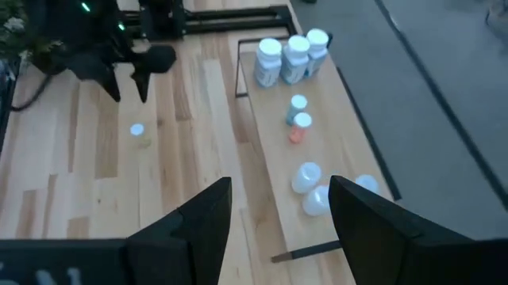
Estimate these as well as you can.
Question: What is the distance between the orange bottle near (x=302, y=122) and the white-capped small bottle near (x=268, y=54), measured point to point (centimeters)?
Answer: About 13.2 cm apart.

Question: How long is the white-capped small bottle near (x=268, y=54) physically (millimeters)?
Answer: Approximately 88 mm.

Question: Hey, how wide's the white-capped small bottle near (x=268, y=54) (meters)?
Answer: 0.048 m, roughly.

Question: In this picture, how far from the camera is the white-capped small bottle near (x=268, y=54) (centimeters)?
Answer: About 43.8 cm from the camera.

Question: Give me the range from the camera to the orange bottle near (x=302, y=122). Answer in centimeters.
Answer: Somewhere near 41.1 cm.

